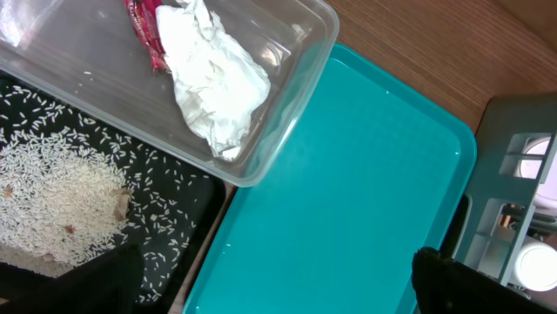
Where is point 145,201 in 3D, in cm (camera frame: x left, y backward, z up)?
(15.3, -32.1, -5.0)

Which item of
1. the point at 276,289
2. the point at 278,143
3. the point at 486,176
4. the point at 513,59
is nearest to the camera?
the point at 278,143

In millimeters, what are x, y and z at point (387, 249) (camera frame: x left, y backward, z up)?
(-154, -403, -131)

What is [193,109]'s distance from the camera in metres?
0.295

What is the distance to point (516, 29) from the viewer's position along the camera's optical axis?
0.451 metres

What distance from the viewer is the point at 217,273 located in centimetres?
34.4

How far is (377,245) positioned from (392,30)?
0.302 metres

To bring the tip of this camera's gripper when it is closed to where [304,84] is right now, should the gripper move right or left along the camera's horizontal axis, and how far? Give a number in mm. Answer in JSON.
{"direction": "right", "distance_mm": 24}

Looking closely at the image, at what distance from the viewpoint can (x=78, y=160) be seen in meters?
0.301

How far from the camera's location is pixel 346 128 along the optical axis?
0.380 m

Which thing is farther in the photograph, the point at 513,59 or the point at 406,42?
the point at 513,59

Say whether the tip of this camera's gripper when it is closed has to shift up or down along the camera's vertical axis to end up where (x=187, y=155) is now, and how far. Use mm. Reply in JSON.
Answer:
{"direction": "up", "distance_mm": 36}

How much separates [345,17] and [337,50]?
0.056m

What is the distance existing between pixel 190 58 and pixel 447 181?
1.299 feet

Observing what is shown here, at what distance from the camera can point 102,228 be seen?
0.310 meters

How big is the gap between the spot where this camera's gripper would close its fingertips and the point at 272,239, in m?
0.274

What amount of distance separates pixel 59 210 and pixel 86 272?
0.972ft

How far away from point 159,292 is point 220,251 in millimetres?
83

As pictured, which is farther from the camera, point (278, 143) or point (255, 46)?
point (255, 46)

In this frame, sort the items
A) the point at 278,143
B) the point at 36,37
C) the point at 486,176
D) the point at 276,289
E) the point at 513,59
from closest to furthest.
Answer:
1. the point at 278,143
2. the point at 36,37
3. the point at 276,289
4. the point at 486,176
5. the point at 513,59

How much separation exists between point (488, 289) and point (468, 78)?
466 millimetres

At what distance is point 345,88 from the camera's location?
376 millimetres

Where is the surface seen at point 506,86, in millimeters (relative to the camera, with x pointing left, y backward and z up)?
(-367, -451, 115)

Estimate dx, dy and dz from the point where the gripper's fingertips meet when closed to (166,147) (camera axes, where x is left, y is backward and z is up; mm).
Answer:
(92, -137, 42)

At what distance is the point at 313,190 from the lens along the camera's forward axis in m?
0.371

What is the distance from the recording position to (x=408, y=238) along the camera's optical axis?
411 mm
